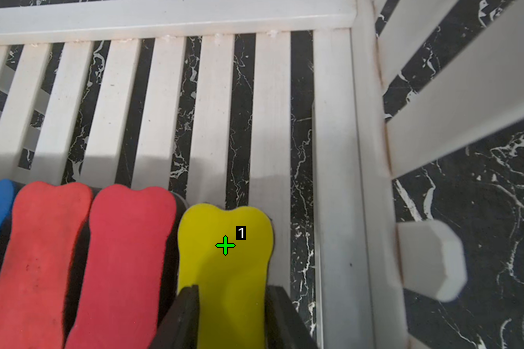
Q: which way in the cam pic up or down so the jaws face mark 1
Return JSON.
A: {"estimate": "up"}
